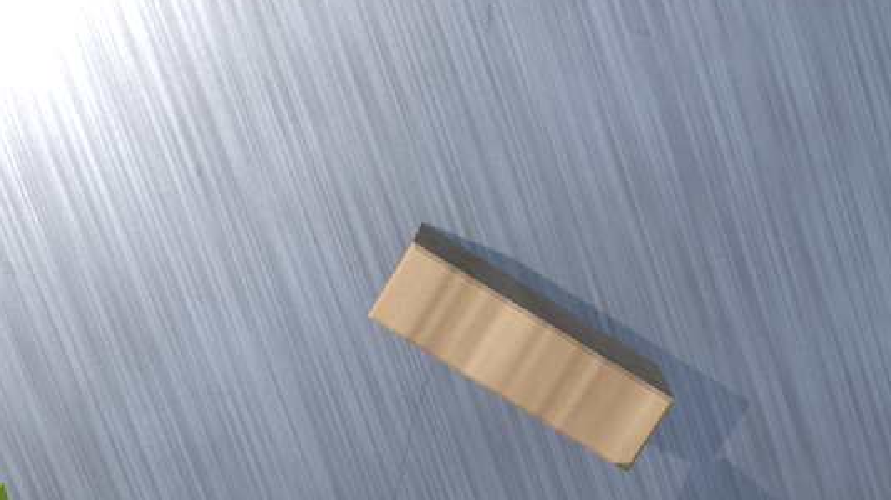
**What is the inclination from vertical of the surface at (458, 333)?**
90°

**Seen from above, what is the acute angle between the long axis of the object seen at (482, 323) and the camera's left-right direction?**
31°

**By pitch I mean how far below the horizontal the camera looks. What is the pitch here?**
79°

